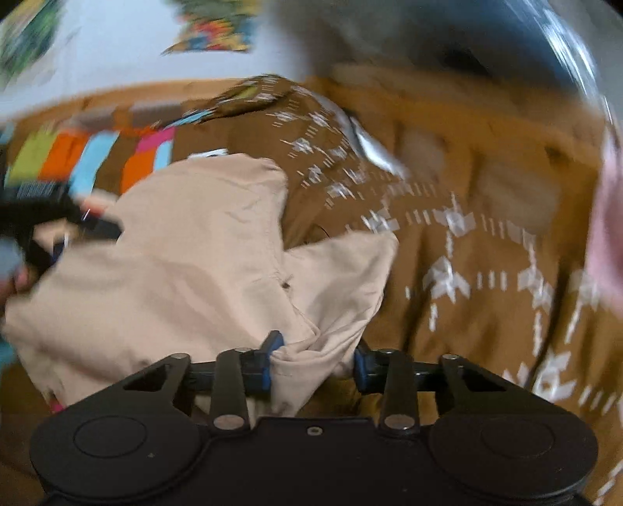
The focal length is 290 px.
Q: Pixel (x=341, y=197) is it farther from camera than pixel (x=210, y=493)? (Y/N)
A: Y
Q: What distance separates pixel (x=483, y=180) from the camera? Report lengths in centimeters. Digits only.
A: 34.8
Q: Give me the range from the camera to pixel (x=402, y=58). Report lengths in centimeters. Digits only.
A: 37.6
Q: Estimate the camera's range to pixel (x=517, y=446). Report lengths in centimeters. Digits only.
A: 4.0
Q: What distance is there between pixel (x=210, y=493) and pixel (x=153, y=190)? Report lengths in centimeters. Digits only.
A: 26.4
